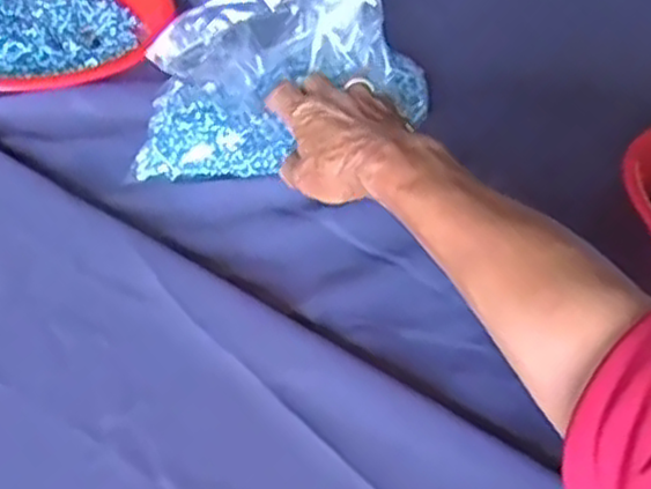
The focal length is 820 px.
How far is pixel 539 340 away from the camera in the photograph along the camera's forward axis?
340 mm

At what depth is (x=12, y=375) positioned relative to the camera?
15.88 inches

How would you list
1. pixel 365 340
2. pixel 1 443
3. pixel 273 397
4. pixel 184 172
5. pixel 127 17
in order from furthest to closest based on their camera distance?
1. pixel 127 17
2. pixel 184 172
3. pixel 365 340
4. pixel 273 397
5. pixel 1 443

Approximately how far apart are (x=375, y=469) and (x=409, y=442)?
0.03 m

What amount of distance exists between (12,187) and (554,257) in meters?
0.33

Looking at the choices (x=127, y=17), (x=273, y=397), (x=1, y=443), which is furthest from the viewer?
(x=127, y=17)

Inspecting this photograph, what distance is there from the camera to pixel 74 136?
0.58 meters

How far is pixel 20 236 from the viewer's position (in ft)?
1.56

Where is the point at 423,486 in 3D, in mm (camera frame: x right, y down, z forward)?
(46, 113, 386)

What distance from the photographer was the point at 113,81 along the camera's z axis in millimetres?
616

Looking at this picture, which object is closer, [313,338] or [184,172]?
[313,338]

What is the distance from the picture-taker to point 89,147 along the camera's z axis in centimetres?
57.8

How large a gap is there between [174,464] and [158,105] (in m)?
0.29

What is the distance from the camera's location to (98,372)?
41.3 centimetres

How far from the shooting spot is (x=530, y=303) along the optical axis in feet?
1.13

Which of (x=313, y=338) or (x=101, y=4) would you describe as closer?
(x=313, y=338)

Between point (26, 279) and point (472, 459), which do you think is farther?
point (26, 279)

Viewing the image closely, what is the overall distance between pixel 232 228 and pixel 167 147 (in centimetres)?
7.4

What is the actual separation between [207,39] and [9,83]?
15.4 cm

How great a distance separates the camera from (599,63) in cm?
118.0

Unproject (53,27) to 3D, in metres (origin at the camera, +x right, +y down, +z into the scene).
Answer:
(-0.232, -0.185, 0.685)

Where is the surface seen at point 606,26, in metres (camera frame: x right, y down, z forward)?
(0.378, -0.295, 1.138)

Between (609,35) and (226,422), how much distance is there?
0.94m
